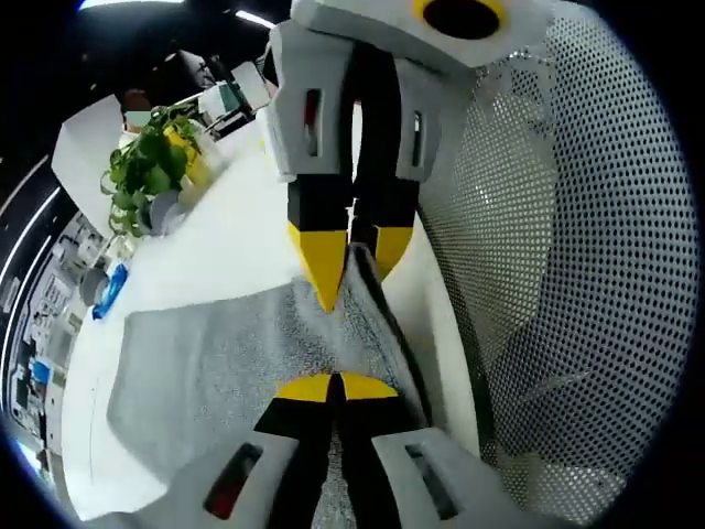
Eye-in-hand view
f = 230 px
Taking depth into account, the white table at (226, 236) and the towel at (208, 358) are 183 millimetres apart.
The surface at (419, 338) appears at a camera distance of 129 millimetres.
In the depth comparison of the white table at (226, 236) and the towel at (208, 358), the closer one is the towel.
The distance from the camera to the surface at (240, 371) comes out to 139 millimetres.
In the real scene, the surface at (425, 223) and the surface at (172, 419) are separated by 287 millimetres, point to point.
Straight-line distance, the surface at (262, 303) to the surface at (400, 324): 100 millimetres.
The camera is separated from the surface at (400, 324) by 140 millimetres.
